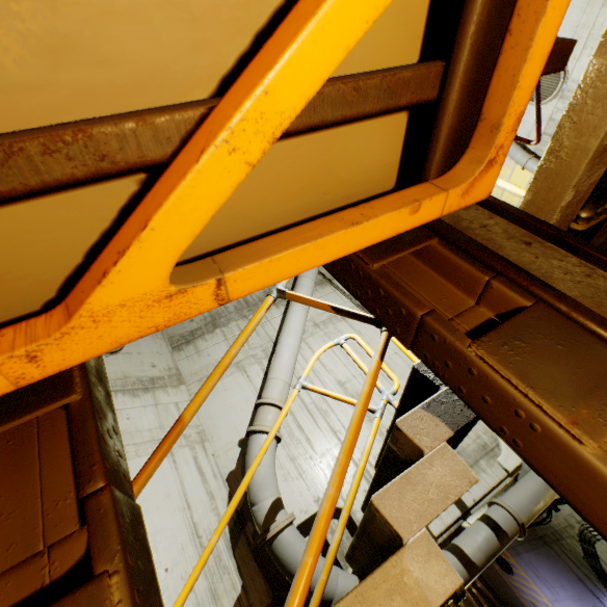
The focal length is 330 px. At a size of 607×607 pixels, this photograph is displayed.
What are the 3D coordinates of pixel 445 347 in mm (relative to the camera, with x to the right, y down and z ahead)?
(583, 183, 1355)

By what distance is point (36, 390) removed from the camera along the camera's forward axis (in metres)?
1.17

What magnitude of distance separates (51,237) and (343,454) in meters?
1.71

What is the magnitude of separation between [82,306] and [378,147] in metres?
1.18

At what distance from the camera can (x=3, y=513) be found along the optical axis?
3.51ft

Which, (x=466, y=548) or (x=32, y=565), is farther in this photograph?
(x=466, y=548)

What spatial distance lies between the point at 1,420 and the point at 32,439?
0.61 feet

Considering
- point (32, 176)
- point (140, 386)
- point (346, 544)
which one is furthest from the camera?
point (140, 386)

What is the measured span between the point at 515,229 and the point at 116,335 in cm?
213

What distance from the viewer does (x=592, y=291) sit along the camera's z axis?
159 centimetres

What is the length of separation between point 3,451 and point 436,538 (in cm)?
665

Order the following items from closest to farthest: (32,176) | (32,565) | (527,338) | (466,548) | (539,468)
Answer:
(32,176) → (32,565) → (539,468) → (527,338) → (466,548)

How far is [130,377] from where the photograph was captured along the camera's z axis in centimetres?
723

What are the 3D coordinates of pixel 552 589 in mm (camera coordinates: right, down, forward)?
(9117, 10493, 11866)

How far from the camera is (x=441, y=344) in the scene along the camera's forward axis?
4.50 feet

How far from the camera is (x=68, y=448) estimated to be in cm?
121

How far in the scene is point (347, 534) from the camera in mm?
5681

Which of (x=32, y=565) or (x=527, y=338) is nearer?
(x=32, y=565)

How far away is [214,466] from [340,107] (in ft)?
22.8

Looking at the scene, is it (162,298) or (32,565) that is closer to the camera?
(162,298)

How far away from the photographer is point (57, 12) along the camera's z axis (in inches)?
27.5

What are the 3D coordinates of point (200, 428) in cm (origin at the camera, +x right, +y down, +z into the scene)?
(-218, 265, 702)

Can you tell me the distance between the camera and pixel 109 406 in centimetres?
135
